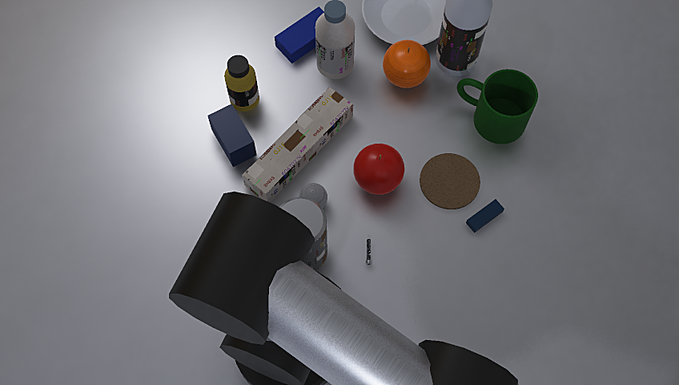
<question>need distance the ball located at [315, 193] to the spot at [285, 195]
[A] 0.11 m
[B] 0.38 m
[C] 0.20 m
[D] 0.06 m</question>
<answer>[D] 0.06 m</answer>
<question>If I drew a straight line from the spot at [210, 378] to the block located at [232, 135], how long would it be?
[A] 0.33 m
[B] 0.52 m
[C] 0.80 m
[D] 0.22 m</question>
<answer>[A] 0.33 m</answer>
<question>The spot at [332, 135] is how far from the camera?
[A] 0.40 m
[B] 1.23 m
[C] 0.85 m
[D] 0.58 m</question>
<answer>[B] 1.23 m</answer>
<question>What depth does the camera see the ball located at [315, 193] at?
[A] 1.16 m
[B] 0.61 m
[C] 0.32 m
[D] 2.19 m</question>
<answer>[A] 1.16 m</answer>
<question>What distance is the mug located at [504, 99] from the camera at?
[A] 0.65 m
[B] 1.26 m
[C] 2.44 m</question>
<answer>[B] 1.26 m</answer>
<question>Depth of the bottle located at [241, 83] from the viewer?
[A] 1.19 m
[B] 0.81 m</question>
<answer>[A] 1.19 m</answer>
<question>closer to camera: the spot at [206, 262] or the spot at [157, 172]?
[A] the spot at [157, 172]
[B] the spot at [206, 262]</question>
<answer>[B] the spot at [206, 262]</answer>
